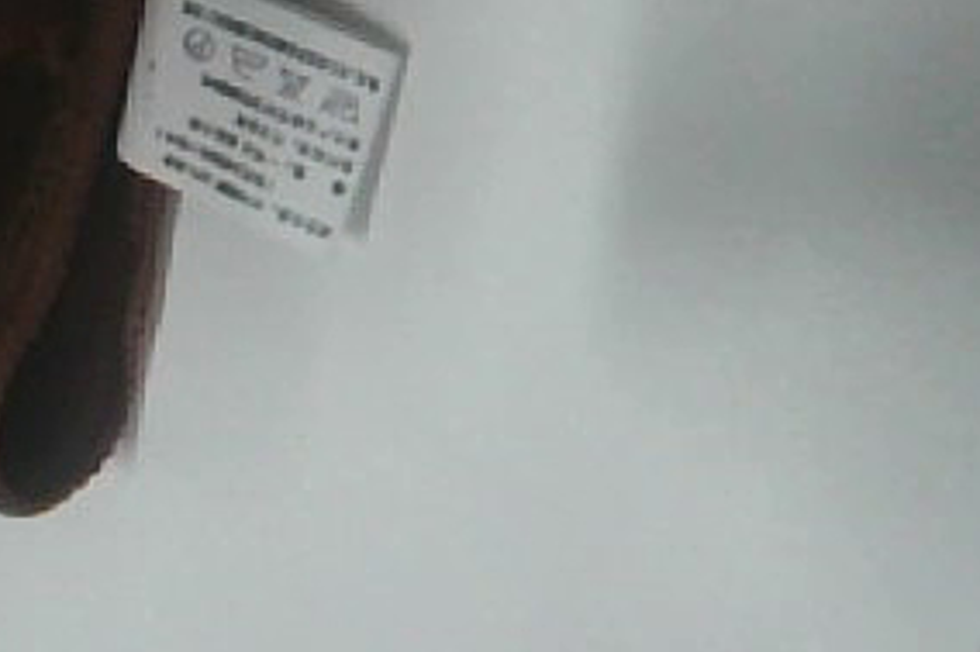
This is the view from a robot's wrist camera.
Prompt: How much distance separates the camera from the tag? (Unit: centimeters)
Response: 18.8 centimeters

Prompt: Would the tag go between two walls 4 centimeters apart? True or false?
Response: True

